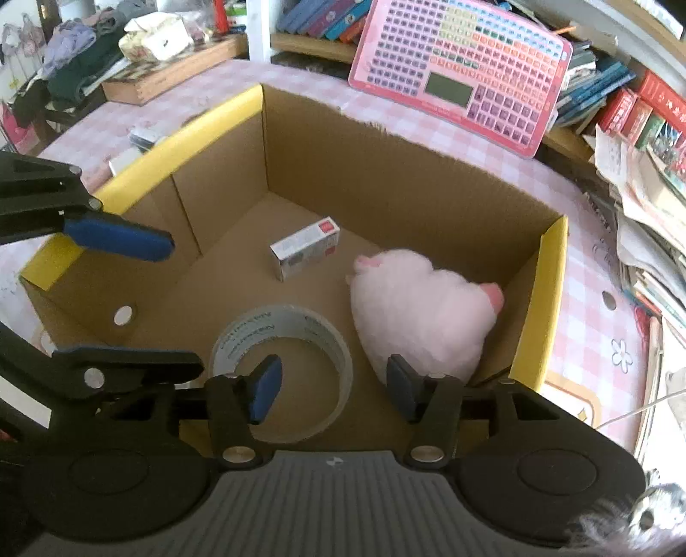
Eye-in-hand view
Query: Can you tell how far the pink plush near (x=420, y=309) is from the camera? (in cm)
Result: About 17.7 centimeters.
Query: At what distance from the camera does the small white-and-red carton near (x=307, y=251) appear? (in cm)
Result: Approximately 24.3 centimeters.
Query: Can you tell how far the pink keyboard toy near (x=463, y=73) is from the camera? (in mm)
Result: 370 millimeters, roughly.
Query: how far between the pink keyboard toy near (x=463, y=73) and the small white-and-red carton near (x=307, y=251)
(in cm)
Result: About 38.3 centimeters.
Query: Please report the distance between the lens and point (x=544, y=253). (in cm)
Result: Point (x=544, y=253) sits about 15.8 centimeters away.
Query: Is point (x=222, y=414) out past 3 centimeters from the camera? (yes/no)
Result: Yes.
